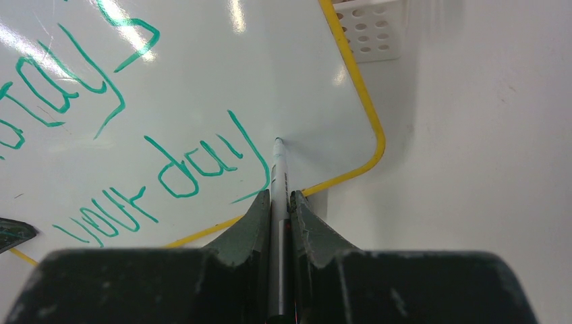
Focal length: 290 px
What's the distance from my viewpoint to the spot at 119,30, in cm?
16.4 centimeters
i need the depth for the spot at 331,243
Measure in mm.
81 millimeters
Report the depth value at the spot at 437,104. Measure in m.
0.239 meters
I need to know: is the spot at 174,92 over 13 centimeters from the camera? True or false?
true
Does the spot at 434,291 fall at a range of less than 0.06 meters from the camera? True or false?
true
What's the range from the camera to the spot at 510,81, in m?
0.223 meters
